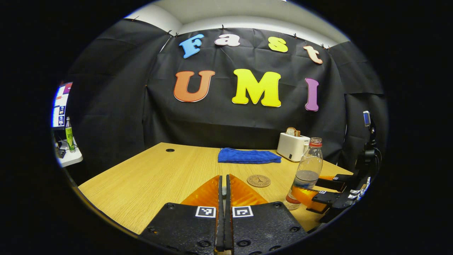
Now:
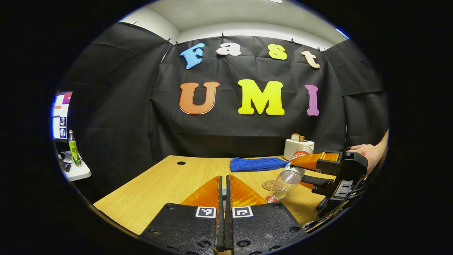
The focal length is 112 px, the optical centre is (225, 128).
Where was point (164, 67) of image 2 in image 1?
[162, 56]
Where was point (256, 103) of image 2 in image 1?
[251, 93]
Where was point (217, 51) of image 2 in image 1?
[215, 41]
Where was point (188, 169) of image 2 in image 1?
[176, 156]
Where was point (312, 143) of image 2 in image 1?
[307, 138]
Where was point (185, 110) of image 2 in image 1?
[178, 98]
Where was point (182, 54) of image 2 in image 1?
[181, 44]
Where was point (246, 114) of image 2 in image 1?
[240, 104]
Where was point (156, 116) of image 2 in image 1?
[151, 104]
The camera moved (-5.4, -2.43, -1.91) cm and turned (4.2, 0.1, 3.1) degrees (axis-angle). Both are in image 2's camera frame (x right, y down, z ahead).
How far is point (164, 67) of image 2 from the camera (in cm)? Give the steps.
Same point in image 1: (162, 56)
Lens distortion: too large to triangulate
Estimated depth: about 73.6 cm
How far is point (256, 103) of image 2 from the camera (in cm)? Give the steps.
Same point in image 1: (251, 93)
Lens distortion: too large to triangulate
Estimated depth: about 70.9 cm
